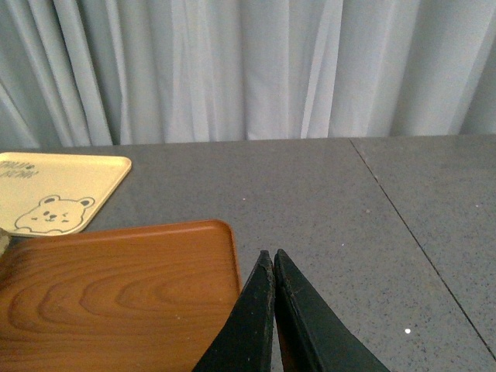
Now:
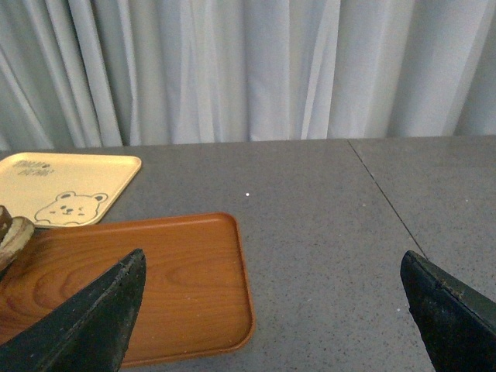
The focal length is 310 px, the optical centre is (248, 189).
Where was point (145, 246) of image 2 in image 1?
[132, 257]
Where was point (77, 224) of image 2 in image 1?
[60, 232]
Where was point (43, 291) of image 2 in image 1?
[18, 310]
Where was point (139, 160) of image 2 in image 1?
[129, 160]
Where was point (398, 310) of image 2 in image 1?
[407, 331]
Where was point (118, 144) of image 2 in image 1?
[108, 143]
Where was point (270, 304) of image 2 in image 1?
hidden
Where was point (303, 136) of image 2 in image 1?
[303, 135]
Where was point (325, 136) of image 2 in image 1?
[326, 135]
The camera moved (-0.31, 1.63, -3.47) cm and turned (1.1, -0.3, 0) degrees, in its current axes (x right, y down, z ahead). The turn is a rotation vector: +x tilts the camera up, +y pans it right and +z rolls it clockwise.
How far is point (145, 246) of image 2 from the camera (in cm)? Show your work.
Match in image 1: (132, 257)
Lens distortion: small
Corrected for the turn = (132, 257) rotated by (-1.1, 0.3, 0) degrees = (133, 263)
Parallax in y = 263 − 246 = 17 px
Pixels from centre = 263 − 189 = 74 px
Depth = (focal length × move down − pixels from centre × move ahead) ÷ parallax = (310 × 1.63 − 74 × (-3.47)) ÷ 17 = (505.3 − (-256.78)) ÷ 17 = 762.08 ÷ 17 = 44.8 cm
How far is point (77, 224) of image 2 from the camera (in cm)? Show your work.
Match in image 1: (60, 232)
Lens distortion: small
Corrected for the turn = (60, 232) rotated by (-1.1, 0.3, 0) degrees = (62, 238)
Parallax in x = 62 − 77 = -15 px
Pixels from centre = 62 − 248 = -186 px
Depth = (focal length × move right − pixels from centre × move ahead) ÷ parallax = (310 × (-0.31) − (-186) × (-3.47)) ÷ (-15) = (-96.1 − 645.42) ÷ (-15) = -741.52 ÷ (-15) = 49.4 cm
